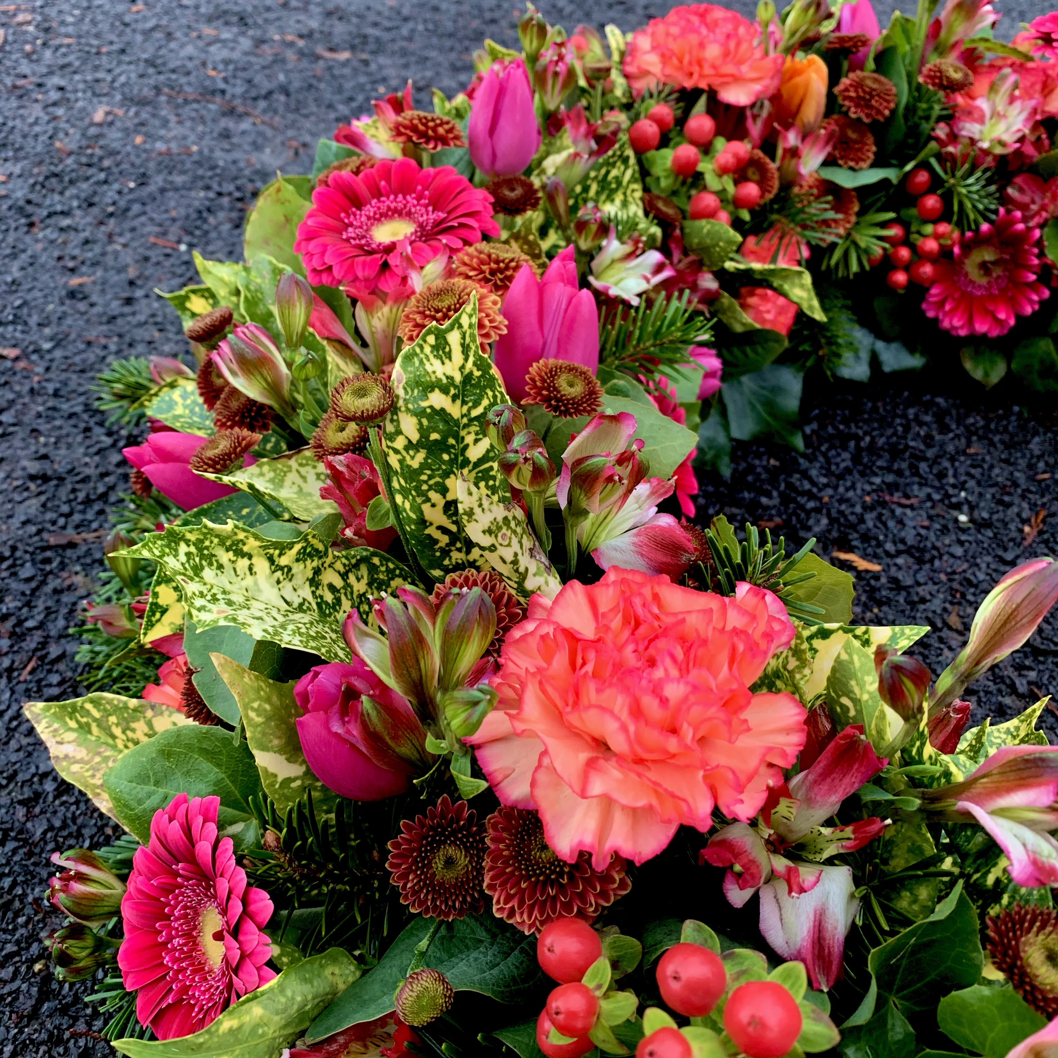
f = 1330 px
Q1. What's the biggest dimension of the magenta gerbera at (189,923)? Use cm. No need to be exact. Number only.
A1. 6

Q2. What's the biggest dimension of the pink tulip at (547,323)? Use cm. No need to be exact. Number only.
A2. 5

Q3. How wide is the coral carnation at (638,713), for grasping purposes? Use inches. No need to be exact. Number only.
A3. 3

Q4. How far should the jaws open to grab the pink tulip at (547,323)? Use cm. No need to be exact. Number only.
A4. 3

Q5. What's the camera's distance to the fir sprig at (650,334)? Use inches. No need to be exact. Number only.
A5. 19

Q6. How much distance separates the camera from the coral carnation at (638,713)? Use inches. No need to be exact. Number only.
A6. 11

